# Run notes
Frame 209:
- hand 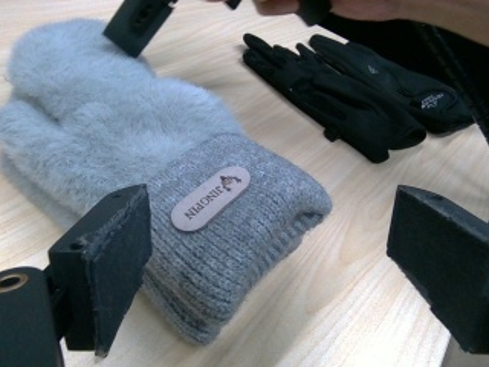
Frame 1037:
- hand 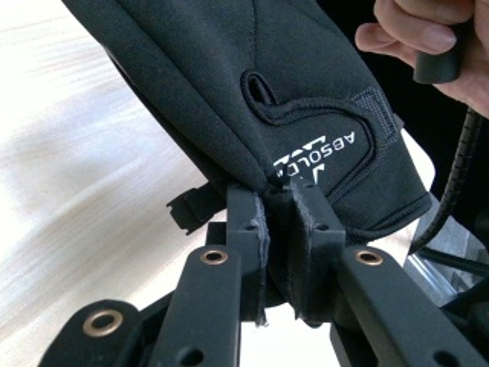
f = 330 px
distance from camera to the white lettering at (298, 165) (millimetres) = 105
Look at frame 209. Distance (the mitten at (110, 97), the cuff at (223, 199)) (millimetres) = 92
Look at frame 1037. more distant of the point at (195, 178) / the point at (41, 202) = point at (195, 178)
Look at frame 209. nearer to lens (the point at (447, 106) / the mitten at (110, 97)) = mitten at (110, 97)
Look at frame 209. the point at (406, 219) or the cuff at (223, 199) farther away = cuff at (223, 199)
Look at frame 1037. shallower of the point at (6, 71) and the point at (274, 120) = point at (274, 120)
